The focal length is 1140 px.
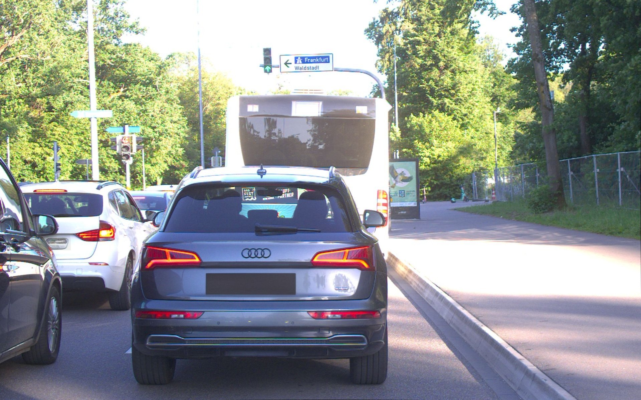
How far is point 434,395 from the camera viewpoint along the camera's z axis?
7.86 meters

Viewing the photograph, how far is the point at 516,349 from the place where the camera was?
9.44 meters

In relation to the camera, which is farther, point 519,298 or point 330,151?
point 330,151

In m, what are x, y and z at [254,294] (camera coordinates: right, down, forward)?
(-0.43, 0.66, 7.67)

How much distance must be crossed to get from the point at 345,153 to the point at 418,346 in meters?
6.75

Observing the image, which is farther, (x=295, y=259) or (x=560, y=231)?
(x=560, y=231)

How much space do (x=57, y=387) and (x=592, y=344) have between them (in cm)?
433

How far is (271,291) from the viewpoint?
7.72 metres

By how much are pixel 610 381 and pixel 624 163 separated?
33.8 meters

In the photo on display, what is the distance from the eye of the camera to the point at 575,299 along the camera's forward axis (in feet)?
42.2

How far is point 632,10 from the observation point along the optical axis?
130 ft

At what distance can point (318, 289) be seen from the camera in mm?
7725

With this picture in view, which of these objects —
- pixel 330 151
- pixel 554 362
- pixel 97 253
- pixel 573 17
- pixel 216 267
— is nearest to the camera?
pixel 216 267

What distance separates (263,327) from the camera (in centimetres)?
761

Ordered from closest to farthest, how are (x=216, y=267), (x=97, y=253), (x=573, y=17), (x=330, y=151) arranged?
(x=216, y=267) < (x=97, y=253) < (x=330, y=151) < (x=573, y=17)

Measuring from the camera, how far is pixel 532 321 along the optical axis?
1114 cm

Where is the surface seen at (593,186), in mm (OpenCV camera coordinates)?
(10669, -374, 44378)

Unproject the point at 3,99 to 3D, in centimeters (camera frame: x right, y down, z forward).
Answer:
(-1831, -560, 6658)

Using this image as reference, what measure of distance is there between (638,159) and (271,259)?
34047 mm

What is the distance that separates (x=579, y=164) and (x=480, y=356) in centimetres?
3486

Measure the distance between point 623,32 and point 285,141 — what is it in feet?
82.5

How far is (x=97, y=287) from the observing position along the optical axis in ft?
42.3

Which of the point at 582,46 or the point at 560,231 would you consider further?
the point at 582,46
